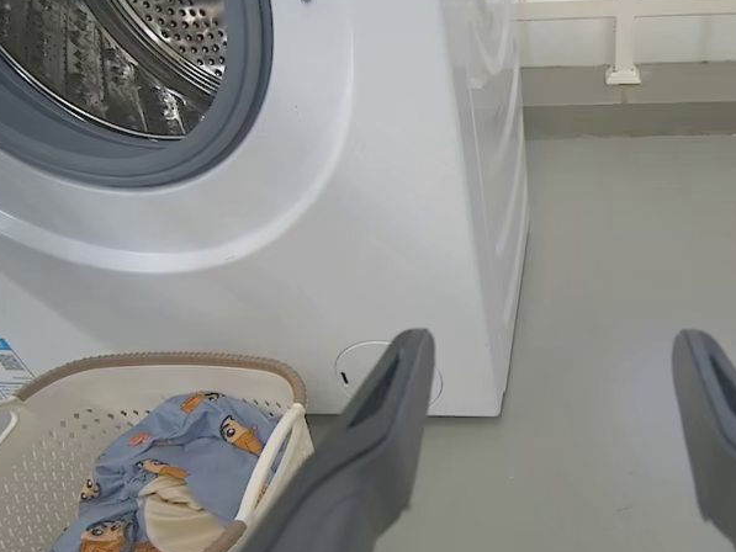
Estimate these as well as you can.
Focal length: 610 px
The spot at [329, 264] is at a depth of 522 mm.
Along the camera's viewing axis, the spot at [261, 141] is 490 mm out.
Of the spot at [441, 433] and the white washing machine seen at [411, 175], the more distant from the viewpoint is the spot at [441, 433].
